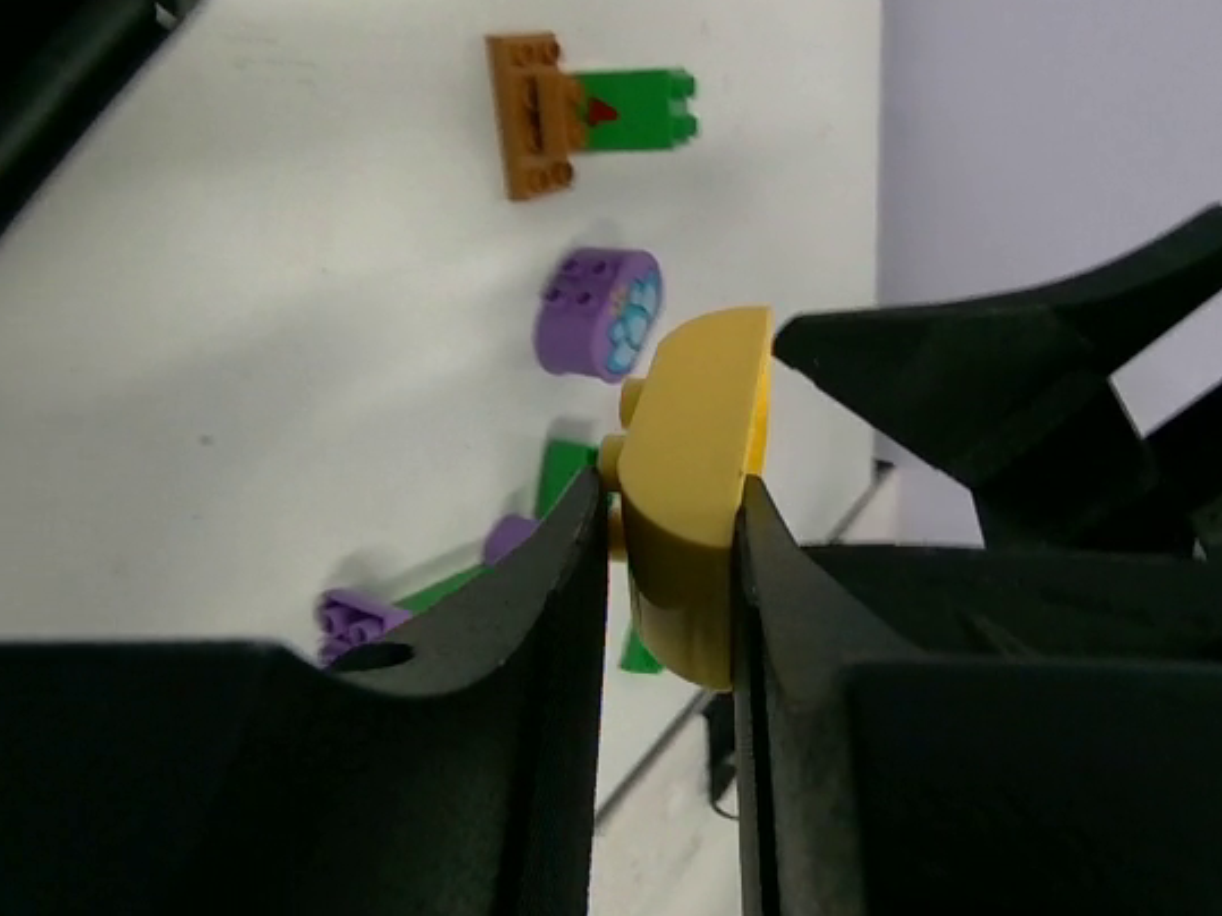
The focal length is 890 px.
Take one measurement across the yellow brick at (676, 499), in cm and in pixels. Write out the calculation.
Physical size ≈ 6.1 cm
Endpoints: (655, 657), (702, 316)
Apparent size = √((702 - 655)² + (657 - 316)²) = 344 px
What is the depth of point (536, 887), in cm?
8.6
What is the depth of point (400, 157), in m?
0.308
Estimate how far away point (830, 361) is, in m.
0.233
